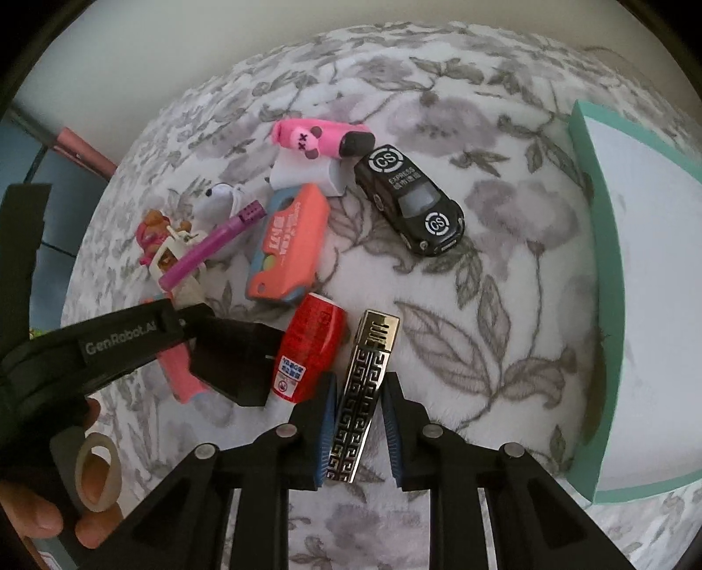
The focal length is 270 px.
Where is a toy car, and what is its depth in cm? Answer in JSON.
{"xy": [410, 203], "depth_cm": 11.9}
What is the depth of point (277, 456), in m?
0.065
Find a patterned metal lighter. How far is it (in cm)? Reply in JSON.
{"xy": [361, 403], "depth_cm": 10.7}
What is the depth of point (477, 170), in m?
0.134
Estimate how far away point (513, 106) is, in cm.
12.4
